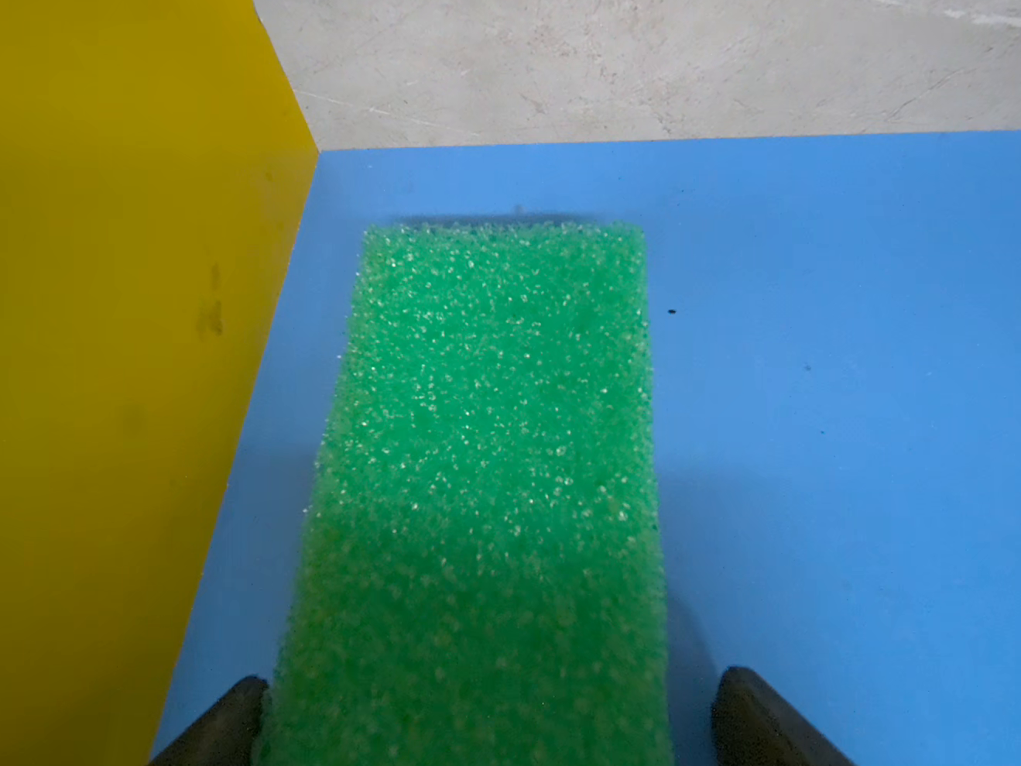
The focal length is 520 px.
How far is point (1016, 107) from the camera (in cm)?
30.7
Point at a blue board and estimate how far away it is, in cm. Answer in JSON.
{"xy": [946, 317], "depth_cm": 12.7}
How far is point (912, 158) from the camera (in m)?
0.149
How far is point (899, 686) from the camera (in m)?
0.098
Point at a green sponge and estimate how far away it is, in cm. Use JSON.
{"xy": [466, 715], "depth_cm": 8.3}
